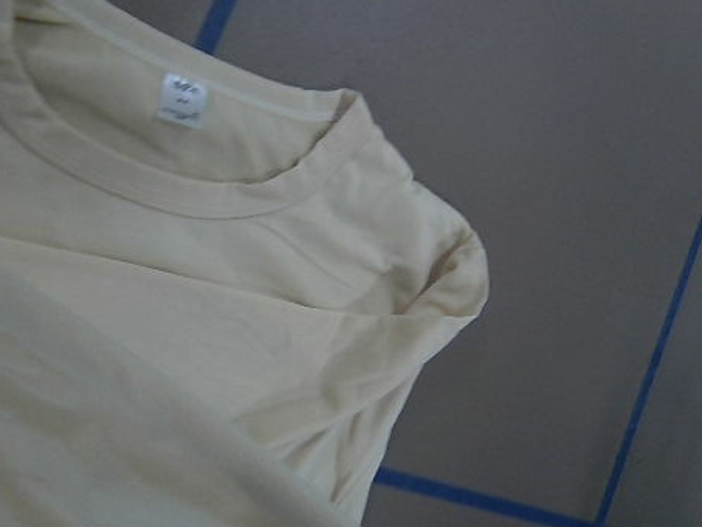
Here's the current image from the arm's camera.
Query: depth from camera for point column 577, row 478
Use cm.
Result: 51.0 cm
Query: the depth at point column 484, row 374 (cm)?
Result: 45.8 cm
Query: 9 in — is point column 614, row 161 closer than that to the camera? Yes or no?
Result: no
